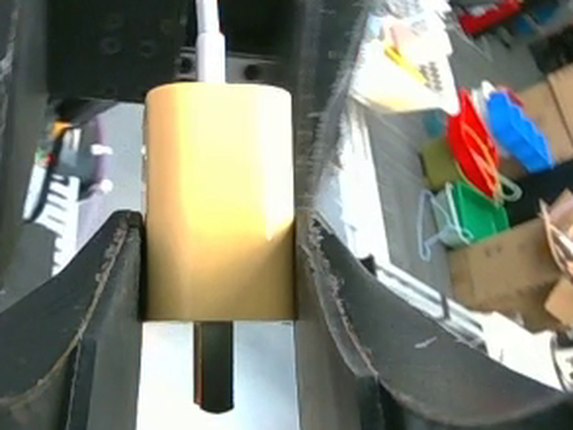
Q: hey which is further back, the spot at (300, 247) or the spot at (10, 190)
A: spot at (10, 190)
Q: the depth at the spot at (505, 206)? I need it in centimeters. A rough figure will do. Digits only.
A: 363
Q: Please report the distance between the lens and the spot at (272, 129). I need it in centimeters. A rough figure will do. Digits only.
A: 14
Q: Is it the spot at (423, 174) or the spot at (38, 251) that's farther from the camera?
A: spot at (423, 174)
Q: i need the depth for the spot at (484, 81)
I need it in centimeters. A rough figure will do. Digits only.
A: 418
